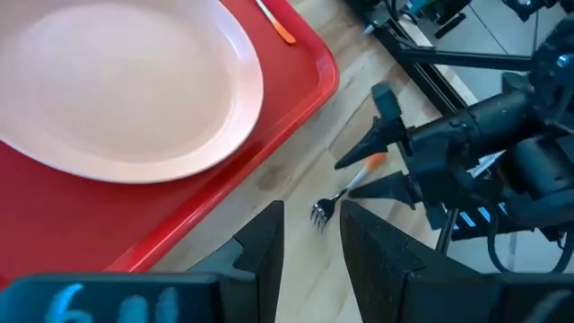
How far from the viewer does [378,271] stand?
0.07 metres

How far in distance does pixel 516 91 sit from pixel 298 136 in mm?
236

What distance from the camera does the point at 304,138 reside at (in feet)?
1.24

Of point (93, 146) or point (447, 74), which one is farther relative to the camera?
point (447, 74)

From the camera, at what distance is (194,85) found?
1.039 ft

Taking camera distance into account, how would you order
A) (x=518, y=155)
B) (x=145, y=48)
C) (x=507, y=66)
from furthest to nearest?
(x=507, y=66), (x=145, y=48), (x=518, y=155)

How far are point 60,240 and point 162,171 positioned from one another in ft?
0.29

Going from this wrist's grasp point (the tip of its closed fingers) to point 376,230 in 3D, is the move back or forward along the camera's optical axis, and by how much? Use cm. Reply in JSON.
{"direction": "back", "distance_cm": 3.0}

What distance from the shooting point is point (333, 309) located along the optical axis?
313 mm

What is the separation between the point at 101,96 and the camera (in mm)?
264

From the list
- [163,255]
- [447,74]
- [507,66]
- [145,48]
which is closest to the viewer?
[163,255]

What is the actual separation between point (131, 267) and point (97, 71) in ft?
0.60

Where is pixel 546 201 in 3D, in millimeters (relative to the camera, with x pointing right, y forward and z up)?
(221, 246, -32)

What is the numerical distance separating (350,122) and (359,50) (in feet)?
0.55

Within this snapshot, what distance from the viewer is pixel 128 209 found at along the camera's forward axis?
0.810 feet

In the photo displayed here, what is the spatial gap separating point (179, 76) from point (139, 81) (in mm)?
41

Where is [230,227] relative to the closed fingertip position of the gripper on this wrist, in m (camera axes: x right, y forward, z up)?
(-0.068, 0.178, -0.043)

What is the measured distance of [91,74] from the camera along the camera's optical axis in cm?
26.6

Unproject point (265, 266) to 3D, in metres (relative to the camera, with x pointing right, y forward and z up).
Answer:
(-0.005, 0.064, -0.023)

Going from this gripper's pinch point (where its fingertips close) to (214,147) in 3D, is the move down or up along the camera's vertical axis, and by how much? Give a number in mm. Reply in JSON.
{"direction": "up", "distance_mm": 35}

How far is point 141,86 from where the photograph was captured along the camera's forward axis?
28.7 cm

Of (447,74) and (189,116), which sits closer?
(189,116)

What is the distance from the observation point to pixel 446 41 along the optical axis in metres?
2.90

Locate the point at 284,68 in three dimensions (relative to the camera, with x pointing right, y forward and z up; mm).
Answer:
(-6, 406, 134)

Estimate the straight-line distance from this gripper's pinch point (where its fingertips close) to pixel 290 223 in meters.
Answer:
0.22

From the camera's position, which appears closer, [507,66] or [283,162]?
[283,162]
